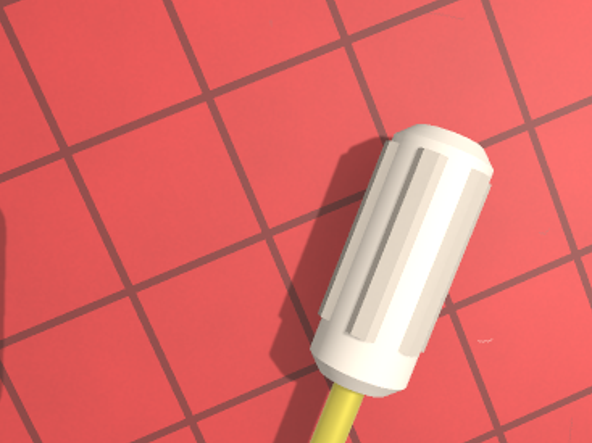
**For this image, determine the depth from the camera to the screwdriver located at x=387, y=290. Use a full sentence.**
The screwdriver located at x=387, y=290 has a depth from the camera of 0.101 m.

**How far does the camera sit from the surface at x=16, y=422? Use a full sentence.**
The estimated depth of the surface at x=16, y=422 from the camera is 0.122 m.

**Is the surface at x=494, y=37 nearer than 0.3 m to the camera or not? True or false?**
True

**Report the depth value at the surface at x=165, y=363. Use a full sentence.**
The distance from the camera to the surface at x=165, y=363 comes out to 0.122 m.

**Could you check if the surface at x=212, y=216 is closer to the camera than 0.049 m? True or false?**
False

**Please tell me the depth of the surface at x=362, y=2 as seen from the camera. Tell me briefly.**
The surface at x=362, y=2 is at a depth of 0.120 m.

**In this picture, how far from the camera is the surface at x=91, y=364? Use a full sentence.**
Relative to the camera, the surface at x=91, y=364 sits at a depth of 0.122 m.

